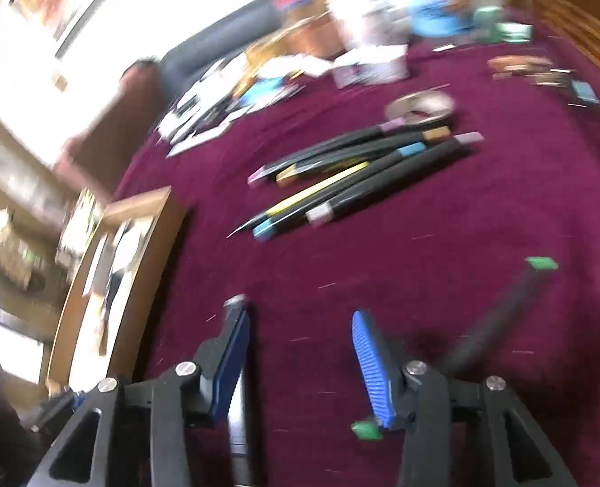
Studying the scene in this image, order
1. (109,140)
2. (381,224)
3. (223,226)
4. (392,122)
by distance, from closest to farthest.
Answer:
(381,224)
(392,122)
(223,226)
(109,140)

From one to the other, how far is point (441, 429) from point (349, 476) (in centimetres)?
11.5

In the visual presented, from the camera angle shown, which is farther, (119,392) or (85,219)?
(85,219)

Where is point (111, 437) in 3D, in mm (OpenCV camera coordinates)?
(-48, 49, 44)

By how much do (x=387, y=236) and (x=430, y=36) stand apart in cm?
31.8

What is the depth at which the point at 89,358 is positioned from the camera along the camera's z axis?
272mm

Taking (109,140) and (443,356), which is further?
(109,140)

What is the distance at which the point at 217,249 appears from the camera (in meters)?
0.26

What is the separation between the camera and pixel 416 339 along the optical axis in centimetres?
14.8

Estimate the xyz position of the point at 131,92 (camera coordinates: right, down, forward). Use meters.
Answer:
(-1.029, -0.914, 1.262)

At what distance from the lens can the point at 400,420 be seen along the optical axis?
61 millimetres

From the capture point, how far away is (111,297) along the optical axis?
29.0 cm

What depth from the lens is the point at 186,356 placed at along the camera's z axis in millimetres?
213

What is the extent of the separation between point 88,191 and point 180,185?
48.55 inches

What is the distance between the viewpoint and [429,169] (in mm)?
202

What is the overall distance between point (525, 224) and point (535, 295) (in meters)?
0.05

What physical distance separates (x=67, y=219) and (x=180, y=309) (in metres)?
3.11

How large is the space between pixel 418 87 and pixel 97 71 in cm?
234.8

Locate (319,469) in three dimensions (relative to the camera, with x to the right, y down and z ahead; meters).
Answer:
(0.011, 0.139, 0.127)

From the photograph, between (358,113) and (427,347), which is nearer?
(427,347)

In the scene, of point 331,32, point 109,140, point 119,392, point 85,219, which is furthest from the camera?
point 85,219

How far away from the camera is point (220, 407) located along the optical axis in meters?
0.07

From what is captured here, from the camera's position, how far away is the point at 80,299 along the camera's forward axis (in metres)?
0.33
